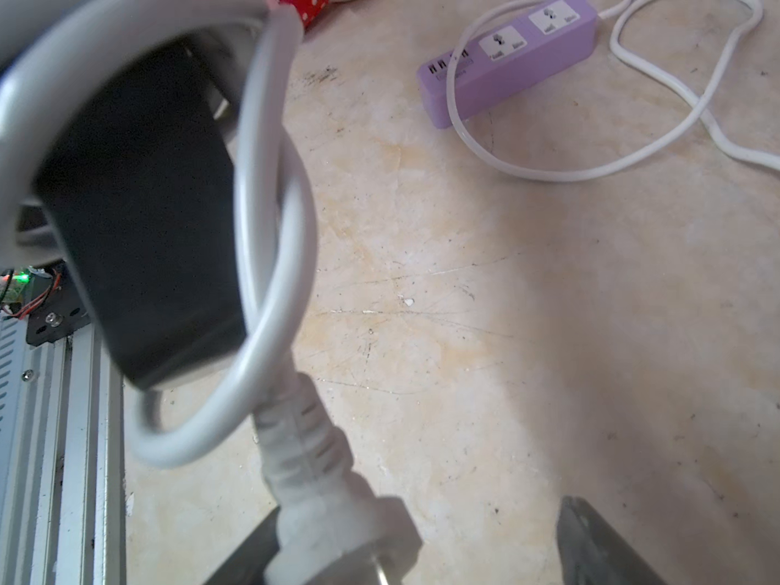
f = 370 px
If the purple power strip at (511, 58) is to end up where the black power strip at (143, 228) is now, must it go right or left in the camera view?
(A) right
(B) left
Answer: B
Which of the two gets the larger horizontal pixel coordinate, the black power strip at (143, 228) or the purple power strip at (511, 58)?
(A) the black power strip
(B) the purple power strip
Answer: B
Subtracting the camera distance of the black power strip at (143, 228) from that of the purple power strip at (511, 58), is the result negative or positive?
(A) negative
(B) positive
Answer: B
If the only one of the purple power strip at (511, 58) and the black power strip at (143, 228) left unmoved is the one nearest the lens, is the black power strip at (143, 228) left unmoved?
(A) yes
(B) no
Answer: A
